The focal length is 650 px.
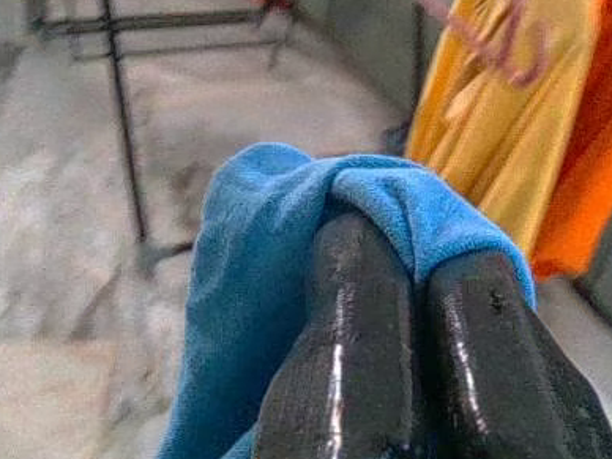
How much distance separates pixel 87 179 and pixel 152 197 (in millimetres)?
121

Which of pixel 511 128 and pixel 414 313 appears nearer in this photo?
pixel 414 313

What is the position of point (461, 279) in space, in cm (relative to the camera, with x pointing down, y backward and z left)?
(0.6, -7.2, -1.8)

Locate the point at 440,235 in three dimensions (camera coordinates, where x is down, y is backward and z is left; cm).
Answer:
(0.1, -8.0, -1.7)

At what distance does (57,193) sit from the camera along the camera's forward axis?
1.14 meters

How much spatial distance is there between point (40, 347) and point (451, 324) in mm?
943

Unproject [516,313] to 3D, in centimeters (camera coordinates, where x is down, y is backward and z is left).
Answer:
(0.9, -6.7, -2.3)

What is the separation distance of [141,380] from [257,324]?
33.20 inches

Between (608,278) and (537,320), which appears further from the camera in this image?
(608,278)

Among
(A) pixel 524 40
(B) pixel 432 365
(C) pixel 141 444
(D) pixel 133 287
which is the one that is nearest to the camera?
(B) pixel 432 365

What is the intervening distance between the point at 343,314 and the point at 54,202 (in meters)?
1.13

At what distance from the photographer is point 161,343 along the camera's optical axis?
951mm

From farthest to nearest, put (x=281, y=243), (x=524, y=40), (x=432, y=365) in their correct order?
(x=524, y=40), (x=281, y=243), (x=432, y=365)

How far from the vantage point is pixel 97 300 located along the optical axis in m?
0.98

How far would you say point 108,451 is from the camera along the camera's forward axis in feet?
2.72

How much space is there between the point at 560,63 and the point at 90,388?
0.71 metres

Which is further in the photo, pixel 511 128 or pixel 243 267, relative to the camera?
pixel 511 128

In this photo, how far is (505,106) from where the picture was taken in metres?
0.61

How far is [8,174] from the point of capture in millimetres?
1146

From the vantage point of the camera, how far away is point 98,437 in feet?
2.76

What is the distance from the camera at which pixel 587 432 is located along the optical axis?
0.191 feet

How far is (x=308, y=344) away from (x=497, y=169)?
24.23 inches

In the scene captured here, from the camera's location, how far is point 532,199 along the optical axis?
0.64 meters
